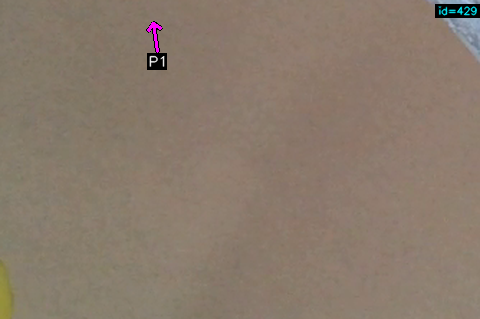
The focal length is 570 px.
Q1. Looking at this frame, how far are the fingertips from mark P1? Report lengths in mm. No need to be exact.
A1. 168

